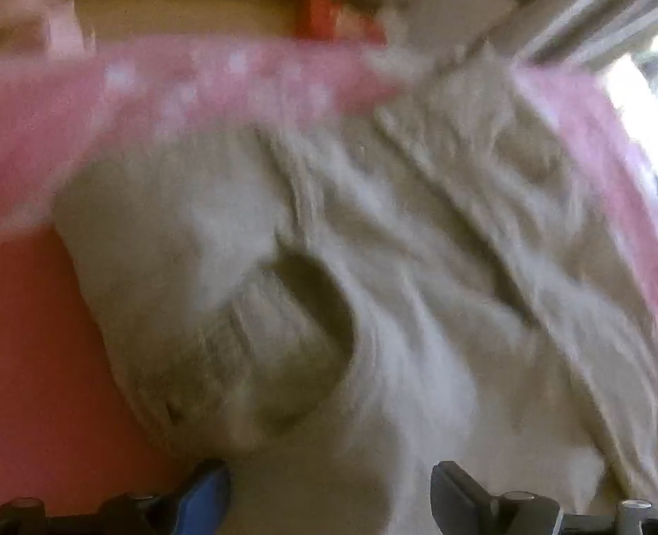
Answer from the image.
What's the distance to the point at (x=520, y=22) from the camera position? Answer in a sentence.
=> In camera coordinates, the point at (x=520, y=22) has a depth of 1.325 m.
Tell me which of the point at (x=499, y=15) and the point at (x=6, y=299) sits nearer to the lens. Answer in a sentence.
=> Between the point at (x=499, y=15) and the point at (x=6, y=299), the lens is nearest to the point at (x=6, y=299).
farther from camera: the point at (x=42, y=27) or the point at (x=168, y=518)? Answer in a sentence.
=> Of the point at (x=42, y=27) and the point at (x=168, y=518), the more remote from the camera is the point at (x=42, y=27).
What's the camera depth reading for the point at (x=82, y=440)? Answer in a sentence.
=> The point at (x=82, y=440) has a depth from the camera of 0.140 m.
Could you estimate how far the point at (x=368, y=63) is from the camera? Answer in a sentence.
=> The point at (x=368, y=63) lies at roughly 0.318 m from the camera.
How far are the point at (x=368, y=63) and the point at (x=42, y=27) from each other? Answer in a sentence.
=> The distance separating the point at (x=368, y=63) and the point at (x=42, y=27) is roughly 0.678 m.
